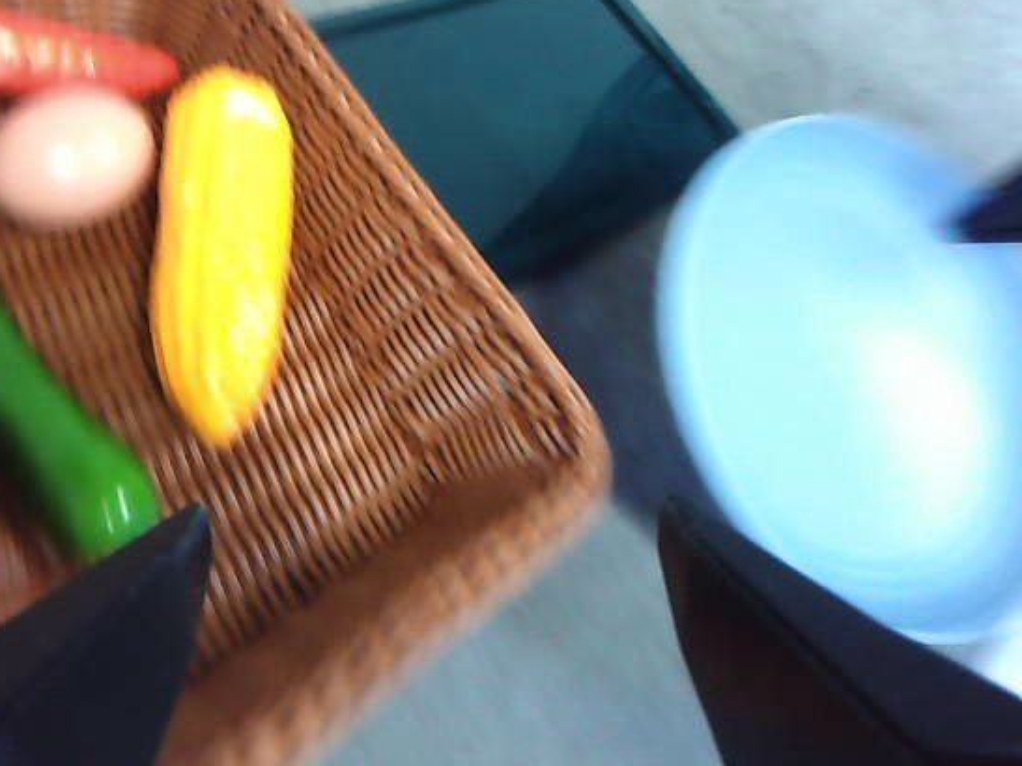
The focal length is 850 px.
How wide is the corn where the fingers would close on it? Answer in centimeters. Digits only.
4.4
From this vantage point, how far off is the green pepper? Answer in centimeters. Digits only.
24.5
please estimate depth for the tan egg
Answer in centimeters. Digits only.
29.1
